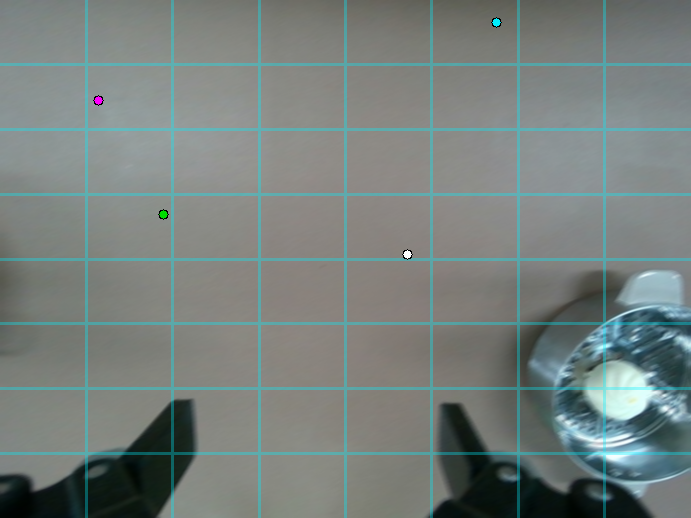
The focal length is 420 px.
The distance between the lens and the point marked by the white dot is 55.7 centimeters.
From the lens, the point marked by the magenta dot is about 51.5 centimeters away.
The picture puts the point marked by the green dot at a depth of 54.1 centimeters.
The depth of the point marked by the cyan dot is 50.8 centimeters.
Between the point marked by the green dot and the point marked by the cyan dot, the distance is 48.3 centimeters.
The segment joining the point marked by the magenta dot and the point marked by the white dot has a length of 43.5 centimeters.
